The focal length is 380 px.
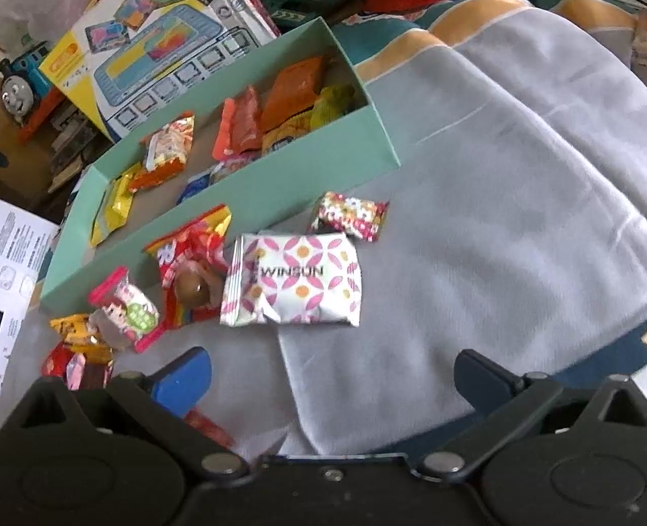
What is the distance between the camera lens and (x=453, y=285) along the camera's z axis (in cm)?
19.7

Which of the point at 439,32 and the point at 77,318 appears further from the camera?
the point at 439,32

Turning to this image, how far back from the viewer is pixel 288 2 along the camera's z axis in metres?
0.49

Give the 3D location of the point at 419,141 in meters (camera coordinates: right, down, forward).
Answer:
(0.072, -0.090, 0.266)

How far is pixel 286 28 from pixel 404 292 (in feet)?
1.51

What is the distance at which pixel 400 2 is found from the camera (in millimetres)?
383

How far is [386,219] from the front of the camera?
0.24 meters

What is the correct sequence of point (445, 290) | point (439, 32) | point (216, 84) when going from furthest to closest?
point (216, 84)
point (439, 32)
point (445, 290)

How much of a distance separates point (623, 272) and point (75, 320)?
417 mm

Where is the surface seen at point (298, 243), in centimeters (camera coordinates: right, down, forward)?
(-1.5, -1.2, 22.9)

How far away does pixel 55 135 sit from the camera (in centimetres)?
69.2

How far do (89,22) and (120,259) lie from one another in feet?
1.13

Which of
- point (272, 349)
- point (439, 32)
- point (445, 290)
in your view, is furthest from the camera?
point (439, 32)

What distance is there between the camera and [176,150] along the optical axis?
393 mm

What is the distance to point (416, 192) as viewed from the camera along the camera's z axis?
9.57 inches

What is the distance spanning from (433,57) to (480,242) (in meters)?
0.21

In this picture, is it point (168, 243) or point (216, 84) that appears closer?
point (168, 243)

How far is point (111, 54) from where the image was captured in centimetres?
39.4

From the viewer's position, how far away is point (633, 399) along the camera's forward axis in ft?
0.20

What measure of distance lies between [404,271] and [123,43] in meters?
0.46

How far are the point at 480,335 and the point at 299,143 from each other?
0.16 m

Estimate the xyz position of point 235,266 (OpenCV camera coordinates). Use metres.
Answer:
(-0.054, 0.002, 0.229)

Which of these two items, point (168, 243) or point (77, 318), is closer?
point (168, 243)
